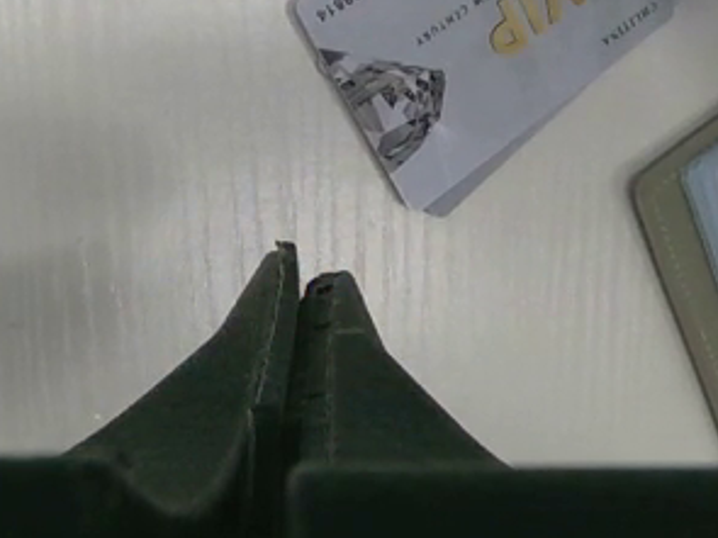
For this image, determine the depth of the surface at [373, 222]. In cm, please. 20.8 centimetres
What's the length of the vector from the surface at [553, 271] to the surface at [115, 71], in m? 0.114 metres
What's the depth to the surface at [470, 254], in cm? 22.1 centimetres
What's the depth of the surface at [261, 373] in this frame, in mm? 101 millimetres
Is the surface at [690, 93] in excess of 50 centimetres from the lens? no
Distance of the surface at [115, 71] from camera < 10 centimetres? no
